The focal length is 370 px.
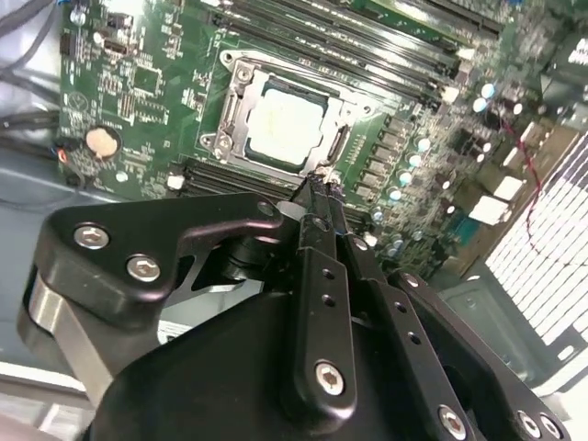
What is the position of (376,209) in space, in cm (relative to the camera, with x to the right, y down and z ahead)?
(6.3, -0.7, 27.5)

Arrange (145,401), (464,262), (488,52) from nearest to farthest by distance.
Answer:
(145,401) < (488,52) < (464,262)

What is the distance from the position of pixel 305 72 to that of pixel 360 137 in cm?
5.7

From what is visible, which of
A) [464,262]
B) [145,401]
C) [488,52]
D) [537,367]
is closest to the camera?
[145,401]

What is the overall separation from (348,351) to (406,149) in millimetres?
209

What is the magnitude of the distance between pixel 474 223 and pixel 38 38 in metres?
0.322

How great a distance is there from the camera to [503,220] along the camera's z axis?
0.815 ft

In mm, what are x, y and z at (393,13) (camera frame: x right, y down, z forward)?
(55, -112, 197)

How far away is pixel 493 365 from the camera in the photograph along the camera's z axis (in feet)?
0.297

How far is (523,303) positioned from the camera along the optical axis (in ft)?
0.718

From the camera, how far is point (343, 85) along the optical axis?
0.230 m

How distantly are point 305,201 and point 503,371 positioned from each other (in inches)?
3.44

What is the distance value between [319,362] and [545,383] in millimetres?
175

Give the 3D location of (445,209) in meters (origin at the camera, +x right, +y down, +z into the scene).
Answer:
(0.116, -0.007, 0.276)

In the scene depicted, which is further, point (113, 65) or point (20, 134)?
point (20, 134)

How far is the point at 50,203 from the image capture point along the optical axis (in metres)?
0.239

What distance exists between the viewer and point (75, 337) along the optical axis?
2.62 inches

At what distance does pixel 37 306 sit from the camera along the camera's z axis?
0.235 feet

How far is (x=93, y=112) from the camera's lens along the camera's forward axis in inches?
9.35

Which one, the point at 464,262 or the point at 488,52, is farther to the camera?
the point at 464,262

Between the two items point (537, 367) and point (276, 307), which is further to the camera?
point (537, 367)

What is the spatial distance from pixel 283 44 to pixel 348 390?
0.204 m

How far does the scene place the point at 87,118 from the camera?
0.239m
